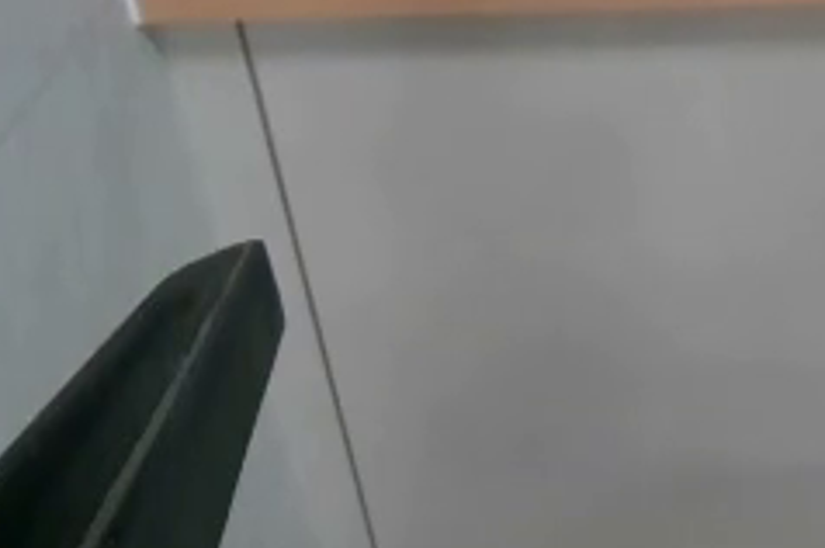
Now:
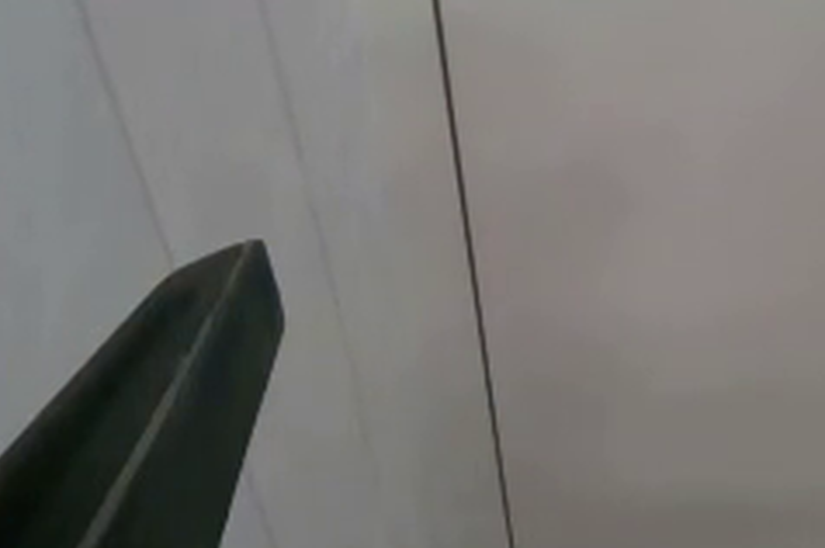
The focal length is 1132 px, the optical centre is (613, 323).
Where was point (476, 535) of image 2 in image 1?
out of view
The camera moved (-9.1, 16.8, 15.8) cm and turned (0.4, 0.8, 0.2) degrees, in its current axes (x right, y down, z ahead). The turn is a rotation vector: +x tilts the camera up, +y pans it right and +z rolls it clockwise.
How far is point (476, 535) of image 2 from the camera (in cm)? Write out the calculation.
Same point in image 1: out of view, so can't triangulate
Depth ≈ 64.0 cm
